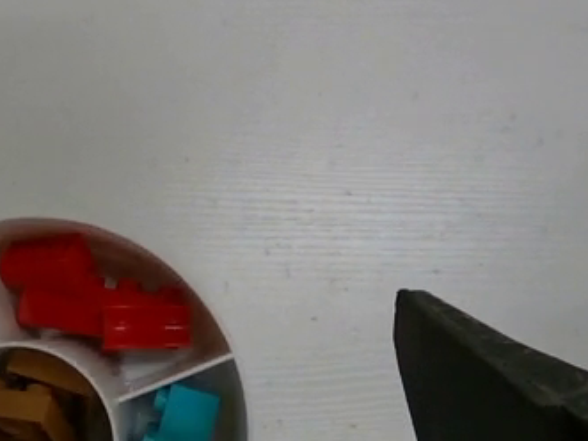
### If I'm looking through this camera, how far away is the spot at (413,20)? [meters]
0.365

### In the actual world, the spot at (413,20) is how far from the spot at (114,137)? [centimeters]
16.3

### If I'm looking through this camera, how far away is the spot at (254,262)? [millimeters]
331

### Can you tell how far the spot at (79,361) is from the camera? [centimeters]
20.6

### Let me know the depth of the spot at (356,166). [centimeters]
34.7

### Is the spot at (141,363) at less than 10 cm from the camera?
no

